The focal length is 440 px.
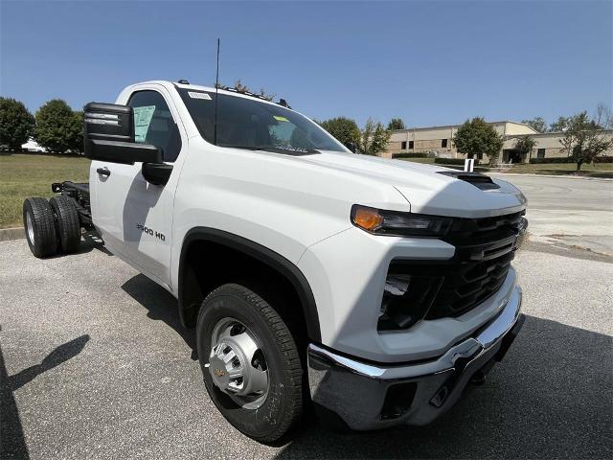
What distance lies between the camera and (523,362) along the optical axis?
3.45m

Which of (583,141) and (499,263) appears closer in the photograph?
(499,263)

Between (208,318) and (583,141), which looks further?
(583,141)

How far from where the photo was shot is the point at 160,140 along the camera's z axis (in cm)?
312

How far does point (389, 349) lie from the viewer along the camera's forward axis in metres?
1.77

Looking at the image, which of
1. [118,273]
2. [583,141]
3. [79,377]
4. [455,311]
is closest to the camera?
[455,311]

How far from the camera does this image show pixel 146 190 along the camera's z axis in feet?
10.1

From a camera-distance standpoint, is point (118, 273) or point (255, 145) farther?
point (118, 273)

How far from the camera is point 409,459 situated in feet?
7.55

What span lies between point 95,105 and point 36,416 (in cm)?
180

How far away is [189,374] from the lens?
10.0 ft

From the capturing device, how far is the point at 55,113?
63.7 metres

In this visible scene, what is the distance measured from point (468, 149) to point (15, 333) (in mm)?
61924

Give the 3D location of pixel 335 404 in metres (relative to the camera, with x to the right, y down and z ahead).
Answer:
(0.13, 0.75, 1.88)

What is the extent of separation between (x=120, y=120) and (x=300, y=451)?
205cm

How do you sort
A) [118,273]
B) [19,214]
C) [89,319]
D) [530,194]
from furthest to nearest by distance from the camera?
[530,194] > [19,214] > [118,273] > [89,319]

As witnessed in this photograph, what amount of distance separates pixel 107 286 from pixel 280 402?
3430mm

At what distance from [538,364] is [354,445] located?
187cm

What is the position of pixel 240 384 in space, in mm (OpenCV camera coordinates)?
(-344, 811, 2307)

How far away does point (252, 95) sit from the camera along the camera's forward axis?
12.4 feet

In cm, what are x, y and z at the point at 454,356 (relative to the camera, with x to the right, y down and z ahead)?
(64, 54, 189)

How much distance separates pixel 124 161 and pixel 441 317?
6.23ft

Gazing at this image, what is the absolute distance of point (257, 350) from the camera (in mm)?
2250
